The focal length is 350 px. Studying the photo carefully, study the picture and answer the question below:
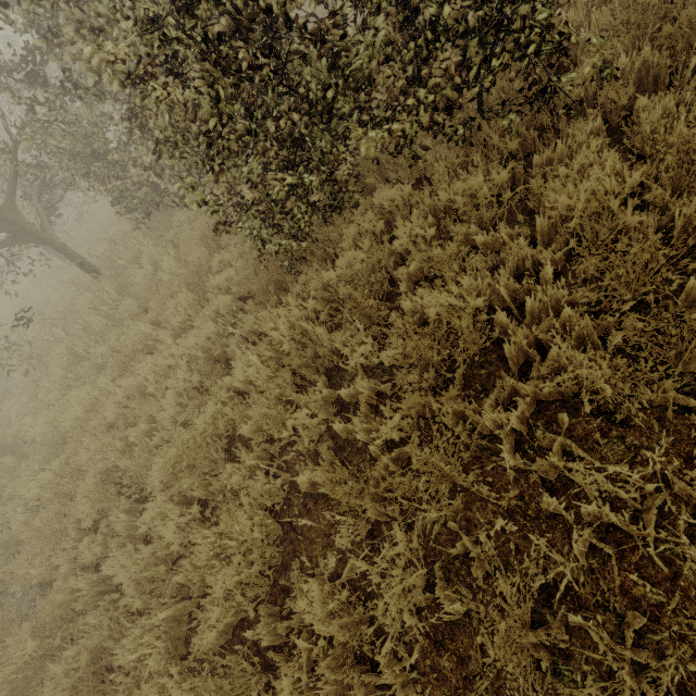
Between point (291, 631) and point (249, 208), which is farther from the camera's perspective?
point (249, 208)

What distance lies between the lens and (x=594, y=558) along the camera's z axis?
2111 millimetres

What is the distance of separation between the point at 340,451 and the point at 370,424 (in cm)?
42

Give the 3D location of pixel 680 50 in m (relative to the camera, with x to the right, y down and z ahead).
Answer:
(2.91, -2.61, 3.05)

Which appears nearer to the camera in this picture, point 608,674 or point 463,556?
point 608,674

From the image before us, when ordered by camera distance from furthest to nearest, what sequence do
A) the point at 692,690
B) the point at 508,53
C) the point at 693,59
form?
the point at 693,59 > the point at 508,53 > the point at 692,690

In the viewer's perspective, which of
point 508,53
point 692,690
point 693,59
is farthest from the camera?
point 693,59

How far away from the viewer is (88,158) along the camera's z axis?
7.28 metres

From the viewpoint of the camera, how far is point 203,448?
13.4 ft

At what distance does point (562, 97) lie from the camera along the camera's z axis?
382 cm

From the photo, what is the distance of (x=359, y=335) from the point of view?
359cm

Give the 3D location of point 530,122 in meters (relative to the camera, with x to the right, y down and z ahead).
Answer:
(2.00, -2.47, 3.81)

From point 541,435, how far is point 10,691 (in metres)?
5.58

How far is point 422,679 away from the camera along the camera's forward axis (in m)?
2.27

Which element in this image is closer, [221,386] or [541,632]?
[541,632]

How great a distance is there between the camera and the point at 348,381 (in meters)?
3.74

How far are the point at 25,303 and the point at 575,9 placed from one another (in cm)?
1730

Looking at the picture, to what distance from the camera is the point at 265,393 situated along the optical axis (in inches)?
150

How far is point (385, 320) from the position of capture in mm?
3873

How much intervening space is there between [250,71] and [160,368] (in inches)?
162

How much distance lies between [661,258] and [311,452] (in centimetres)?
322

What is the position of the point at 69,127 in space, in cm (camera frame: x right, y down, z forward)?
(-574, -453, 716)

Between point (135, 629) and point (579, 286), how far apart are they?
5196 millimetres
